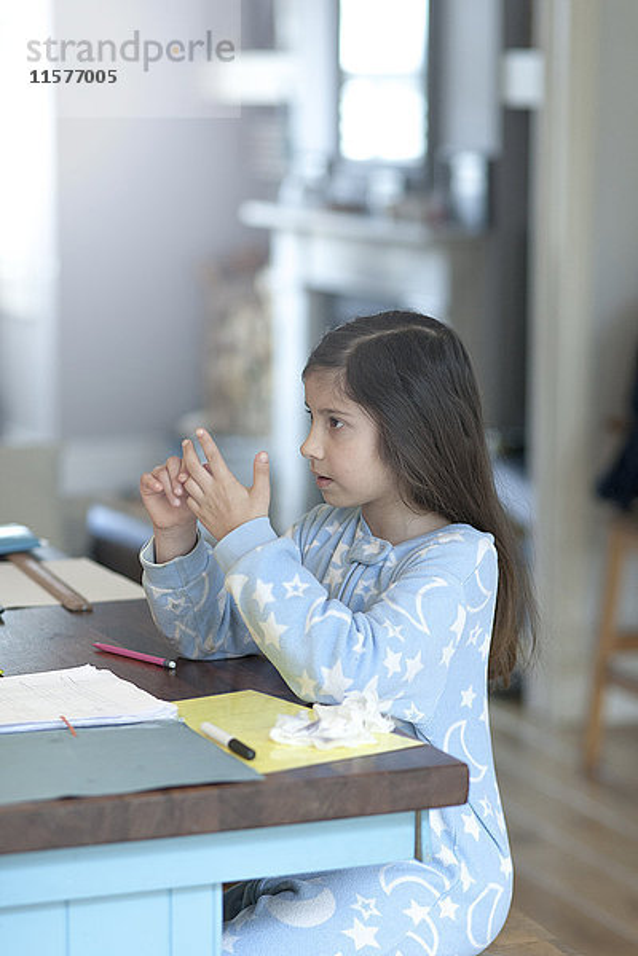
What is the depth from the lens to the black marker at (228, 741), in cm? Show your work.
Edge pixels: (201, 725), (255, 758)
Physical size parallel to the image plane ~ 7.5 cm
Apparent size = sqrt((255 - 201)**2 + (758 - 725)**2) = 63 px
Focal length ~ 3210 px
Distance from the camera = focal length * physical size / apparent size = 3210 * 7.5 / 63 = 382.1 cm
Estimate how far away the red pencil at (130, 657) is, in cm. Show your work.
Edge pixels: (93, 646), (176, 666)
Physical size parallel to the image plane ~ 11.5 cm
Apparent size = sqrt((176 - 93)**2 + (666 - 646)**2) = 85 px
Distance from the camera = focal length * physical size / apparent size = 3210 * 11.5 / 85 = 434.3 cm
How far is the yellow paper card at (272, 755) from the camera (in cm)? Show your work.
Edge pixels: (177, 704), (419, 745)
Physical size parallel to the image plane ~ 30.4 cm
Apparent size = sqrt((419 - 177)**2 + (745 - 704)**2) = 245 px
Distance from the camera = focal length * physical size / apparent size = 3210 * 30.4 / 245 = 398.3 cm
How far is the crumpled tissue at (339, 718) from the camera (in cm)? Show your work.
Edge pixels: (274, 742), (385, 715)
Physical size parallel to the image plane ~ 13.8 cm
Apparent size = sqrt((385 - 274)**2 + (742 - 715)**2) = 114 px
Distance from the camera = focal length * physical size / apparent size = 3210 * 13.8 / 114 = 388.6 cm
